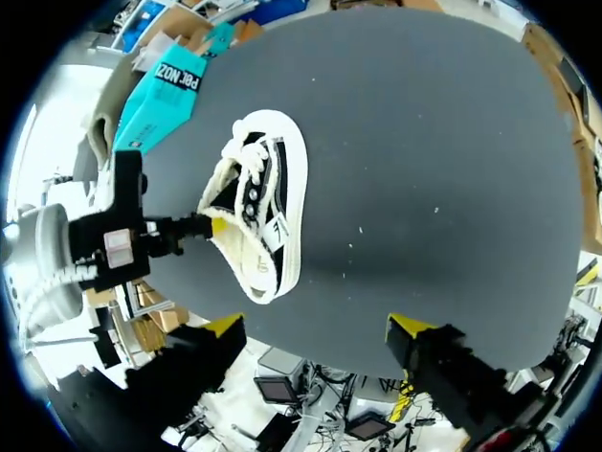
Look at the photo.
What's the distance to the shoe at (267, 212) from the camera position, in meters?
0.227 meters

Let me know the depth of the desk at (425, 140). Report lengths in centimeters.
19.6 centimeters

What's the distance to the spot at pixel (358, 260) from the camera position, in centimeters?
23.7 centimeters

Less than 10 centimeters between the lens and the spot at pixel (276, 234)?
No

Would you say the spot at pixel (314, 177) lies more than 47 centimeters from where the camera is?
No

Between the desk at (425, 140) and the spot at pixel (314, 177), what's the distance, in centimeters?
15.4 centimeters

